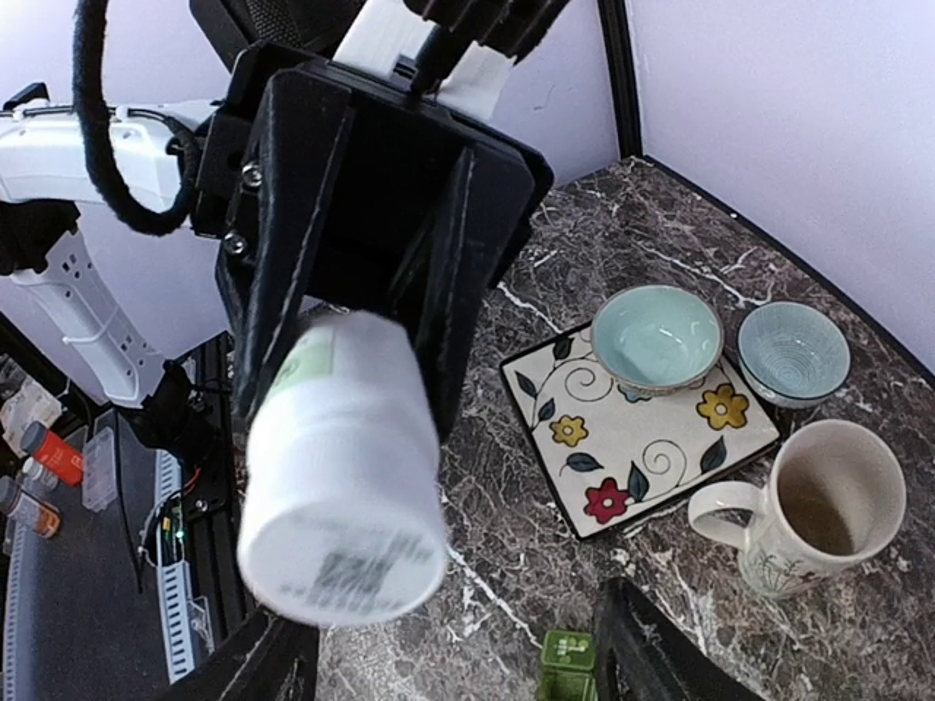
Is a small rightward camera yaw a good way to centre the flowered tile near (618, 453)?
Yes.
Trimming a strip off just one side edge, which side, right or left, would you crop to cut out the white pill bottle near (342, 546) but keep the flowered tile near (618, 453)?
Left.
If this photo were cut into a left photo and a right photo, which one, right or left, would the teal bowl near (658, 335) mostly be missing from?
Left.
